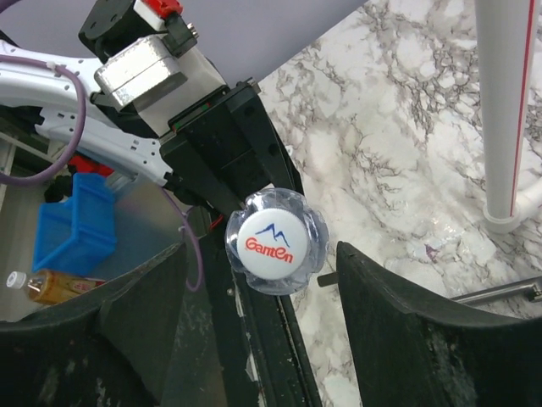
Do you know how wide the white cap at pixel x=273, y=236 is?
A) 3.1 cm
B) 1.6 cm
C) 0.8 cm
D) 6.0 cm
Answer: A)
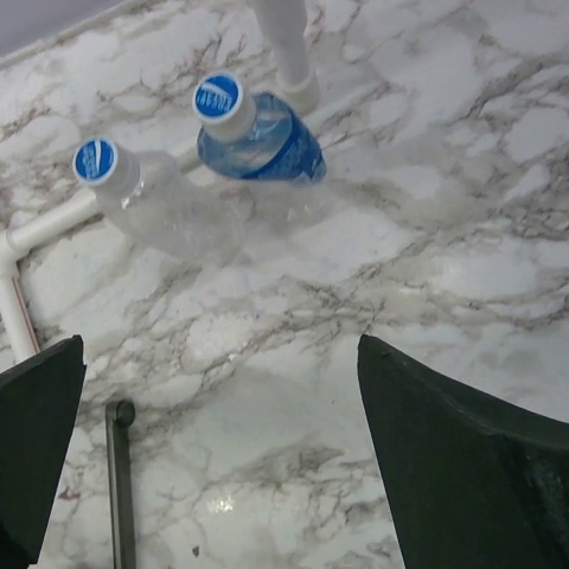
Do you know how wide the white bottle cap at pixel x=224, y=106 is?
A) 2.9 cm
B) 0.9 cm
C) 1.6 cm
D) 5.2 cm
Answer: A)
